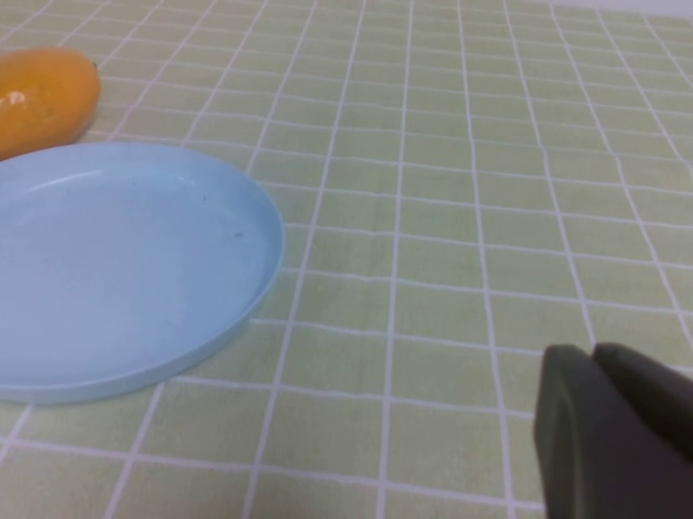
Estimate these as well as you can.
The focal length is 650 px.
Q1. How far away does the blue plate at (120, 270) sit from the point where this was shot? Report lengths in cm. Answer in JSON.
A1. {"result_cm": 30.8}

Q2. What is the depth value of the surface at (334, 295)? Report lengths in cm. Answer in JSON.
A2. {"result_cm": 30.7}

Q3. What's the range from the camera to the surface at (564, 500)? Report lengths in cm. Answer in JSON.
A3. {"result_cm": 10.3}

